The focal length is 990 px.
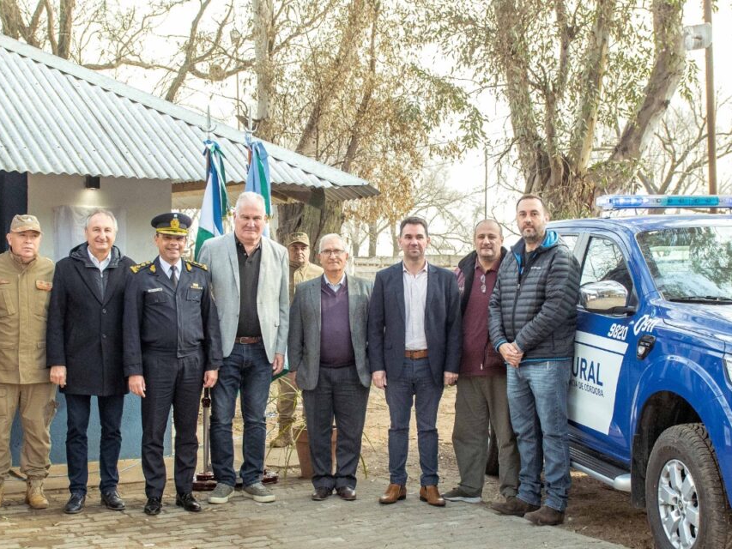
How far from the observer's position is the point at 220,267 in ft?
22.7

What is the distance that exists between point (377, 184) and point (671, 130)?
21.6m

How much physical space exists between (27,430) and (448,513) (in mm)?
2937

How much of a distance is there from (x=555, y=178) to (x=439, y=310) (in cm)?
1139

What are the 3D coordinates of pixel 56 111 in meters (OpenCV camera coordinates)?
(-2.54, -1.34, 7.98)

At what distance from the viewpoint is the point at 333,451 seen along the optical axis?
7799mm

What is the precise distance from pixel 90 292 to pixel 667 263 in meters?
3.63

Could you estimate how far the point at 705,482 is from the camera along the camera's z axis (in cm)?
490

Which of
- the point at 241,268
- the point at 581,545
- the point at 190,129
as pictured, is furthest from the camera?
the point at 190,129

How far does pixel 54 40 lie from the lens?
22944 millimetres

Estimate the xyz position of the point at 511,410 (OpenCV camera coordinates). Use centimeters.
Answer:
(95, 89, 655)

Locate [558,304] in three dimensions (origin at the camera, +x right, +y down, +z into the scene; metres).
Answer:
(1.17, 0.19, 6.15)

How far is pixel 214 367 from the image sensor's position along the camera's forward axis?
671 centimetres

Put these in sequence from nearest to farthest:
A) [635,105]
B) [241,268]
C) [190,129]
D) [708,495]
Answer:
[708,495] < [241,268] < [190,129] < [635,105]

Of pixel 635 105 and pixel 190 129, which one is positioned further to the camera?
pixel 635 105

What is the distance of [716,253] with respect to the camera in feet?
19.4

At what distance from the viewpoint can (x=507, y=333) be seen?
6491 mm

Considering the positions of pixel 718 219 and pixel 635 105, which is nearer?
pixel 718 219

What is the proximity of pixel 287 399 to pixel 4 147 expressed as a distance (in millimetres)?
3131

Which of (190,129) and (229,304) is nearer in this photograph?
(229,304)

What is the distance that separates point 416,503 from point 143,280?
2492 millimetres

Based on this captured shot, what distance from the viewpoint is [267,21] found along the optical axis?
18.9m

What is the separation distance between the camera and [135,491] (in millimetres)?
7488
